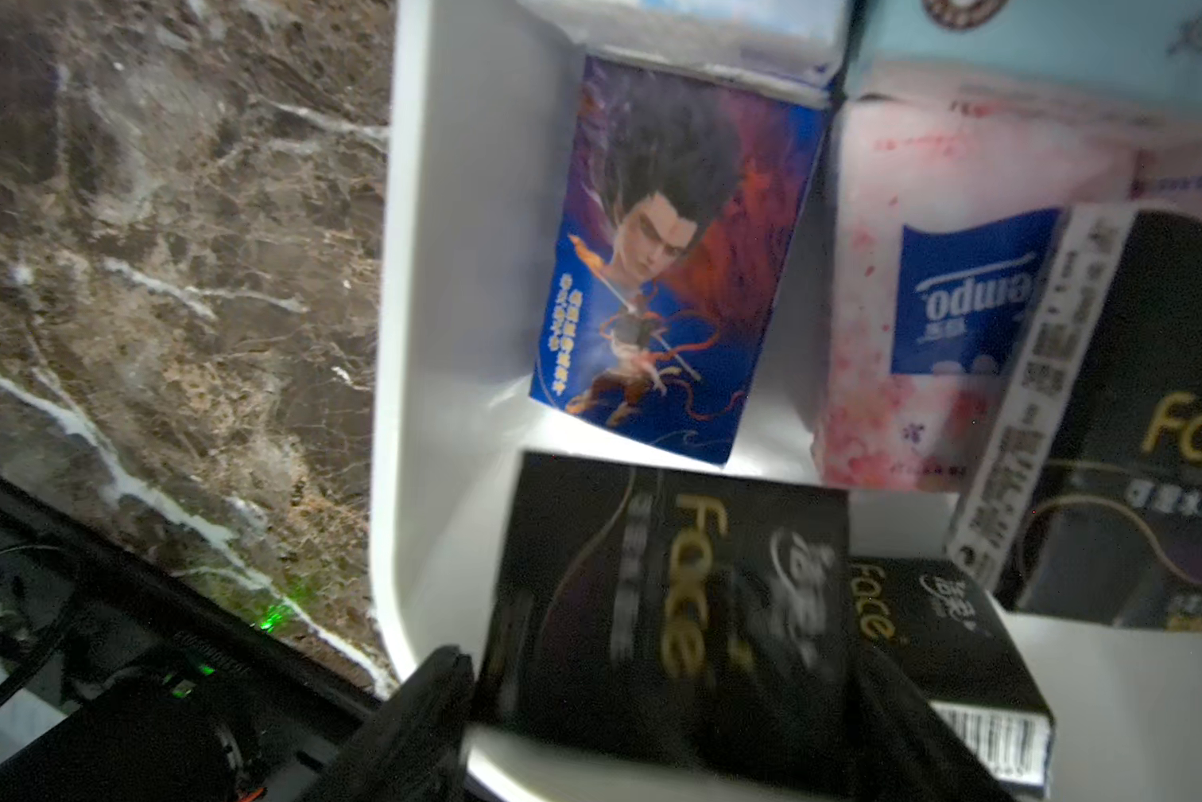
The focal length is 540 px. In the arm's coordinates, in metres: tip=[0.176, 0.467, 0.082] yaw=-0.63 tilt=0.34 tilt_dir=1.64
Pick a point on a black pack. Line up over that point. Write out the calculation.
Black pack: at (661, 580)
Spot straight below the gripper: (650, 664)
Gap right in the picture ≈ 0.003 m
Gap up in the picture ≈ 0.022 m
Picture right, in the arm's axes = (cos(yaw), sin(yaw)) = (cos(-0.63), sin(-0.63)) = (0.808, -0.589)
Picture up, in the arm's axes = (-sin(yaw), cos(yaw)) = (0.589, 0.808)
Move = gap right × picture right + gap up × picture up = 0.003 × (0.808, -0.589) + 0.022 × (0.589, 0.808) = (0.015, 0.016) m
Target = tip + move = (0.176, 0.467) + (0.015, 0.016) = (0.191, 0.483) m
Distance to move = √(0.015² + 0.016²) = 0.022 m
Already lined up (within 0.02 m)? 0.022 ≥ 0.02, so no
